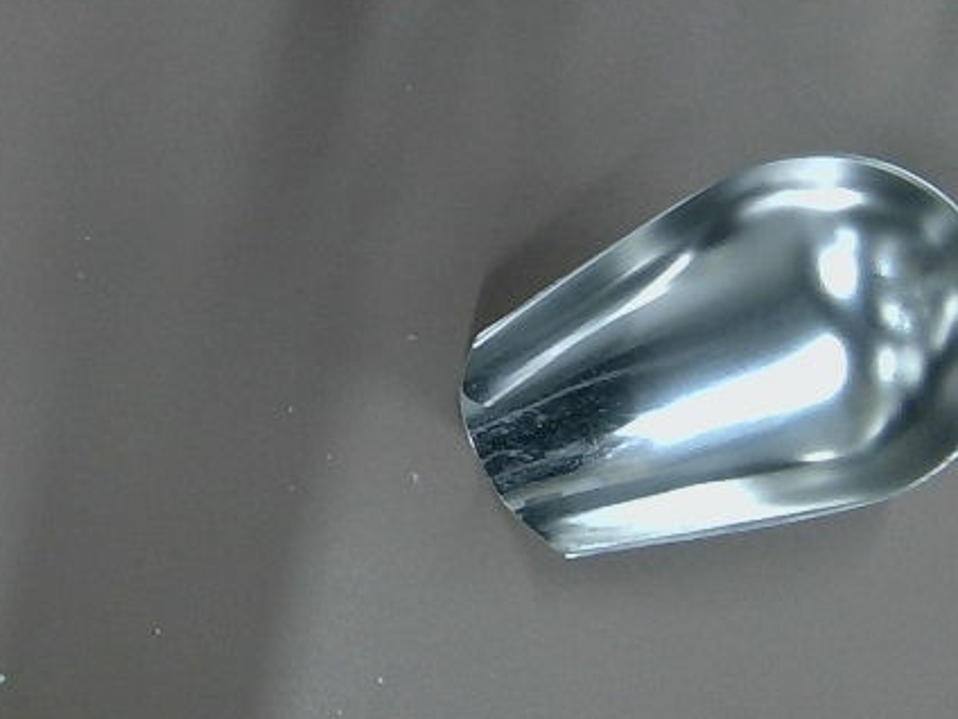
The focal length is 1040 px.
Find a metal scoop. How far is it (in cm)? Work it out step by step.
Position in the image: (785, 349)
Edge pixels: (759, 165), (824, 511)
Size in the image = sqrt((824 - 759)^2 + (511 - 165)^2) = 352 px
Physical size: about 9.9 cm
Distance = focal length * physical size / size in the image = 1040 * 9.9 / 352 = 29.2 cm
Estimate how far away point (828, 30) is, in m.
0.32
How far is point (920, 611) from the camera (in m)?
0.32
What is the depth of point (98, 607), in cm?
32.8
